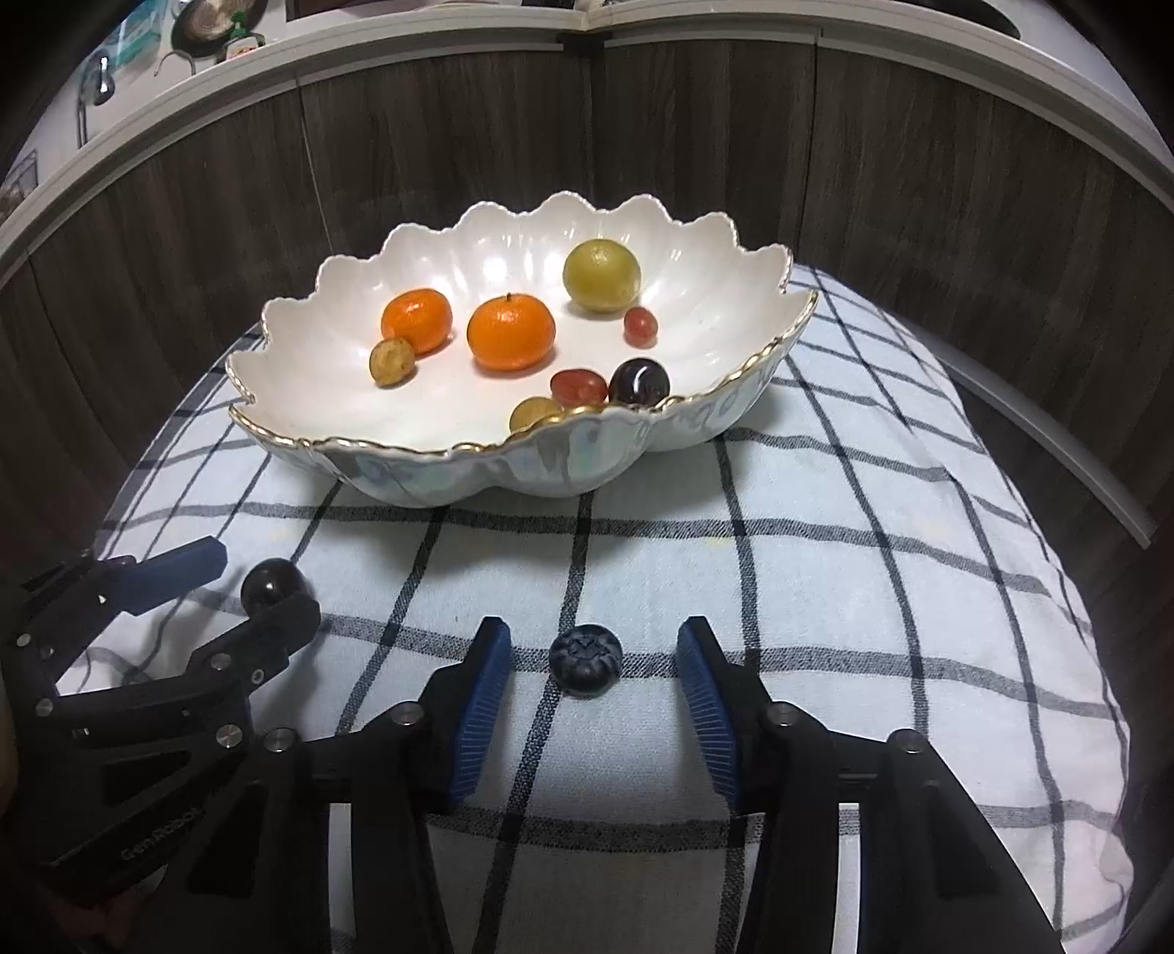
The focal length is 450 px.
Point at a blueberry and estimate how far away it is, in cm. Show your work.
Pixel: (585, 657)
Edge pixels: (554, 679), (619, 642)
Size in the image = sqrt((619 - 554)^2 + (679 - 642)^2) = 75 px
Actual size ≈ 2.2 cm
Depth = focal length * actual size / size in the image = 450 * 2.2 / 75 = 13.2 cm
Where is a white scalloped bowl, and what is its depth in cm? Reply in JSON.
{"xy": [430, 465], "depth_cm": 11.4}
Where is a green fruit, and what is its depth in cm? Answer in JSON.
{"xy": [601, 273], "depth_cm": 24.1}
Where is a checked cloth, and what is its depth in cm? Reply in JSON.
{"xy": [853, 548], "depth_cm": 15.3}
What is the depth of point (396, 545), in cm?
16.6
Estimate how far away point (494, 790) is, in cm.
10.6
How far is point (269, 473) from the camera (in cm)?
19.6
